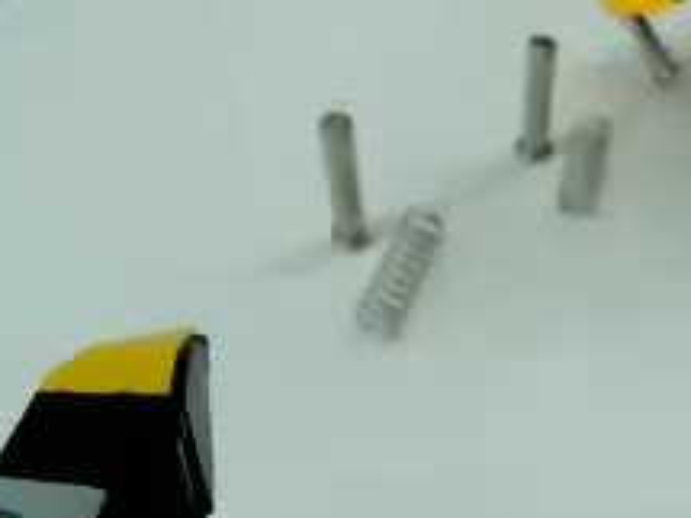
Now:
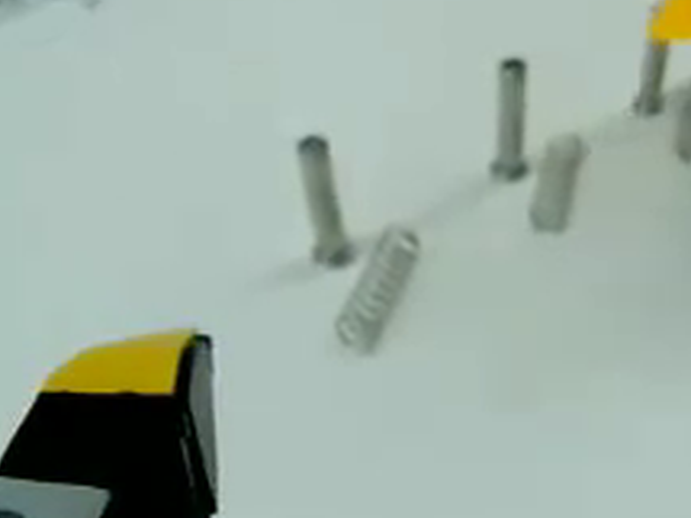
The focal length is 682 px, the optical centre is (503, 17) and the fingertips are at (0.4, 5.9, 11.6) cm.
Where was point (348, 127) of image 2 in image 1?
[368, 104]
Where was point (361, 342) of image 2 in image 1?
[382, 328]
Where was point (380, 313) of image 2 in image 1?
[402, 298]
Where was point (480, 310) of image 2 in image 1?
[506, 295]
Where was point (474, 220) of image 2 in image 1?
[499, 202]
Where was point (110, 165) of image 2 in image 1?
[117, 144]
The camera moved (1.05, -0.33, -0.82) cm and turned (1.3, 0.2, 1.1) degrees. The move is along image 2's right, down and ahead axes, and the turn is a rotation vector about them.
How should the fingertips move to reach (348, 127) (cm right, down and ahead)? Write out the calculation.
In image 1: (368, 104)
Lens distortion: too large to triangulate
Estimated depth ≈ 33.8 cm
Right of the camera ≈ -7.9 cm
Down from the camera ≈ 5.6 cm
Offset = (right, down, depth) − fingertips = (-7.9, 5.6, 33.8) − (0.4, 5.9, 11.6) = (-8.3, -0.3, 22.2) cm
Would the fingertips close on that exact spot? no
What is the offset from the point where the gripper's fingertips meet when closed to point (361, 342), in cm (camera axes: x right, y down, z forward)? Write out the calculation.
In image 1: (382, 328)
Lens distortion: too large to triangulate
Estimated depth ≈ 22.0 cm
Right of the camera ≈ -5.1 cm
Down from the camera ≈ 11.6 cm
Offset = (right, down, depth) − fingertips = (-5.1, 11.6, 22.0) − (0.4, 5.9, 11.6) = (-5.5, 5.7, 10.4) cm
Would the fingertips close on that exact spot? no
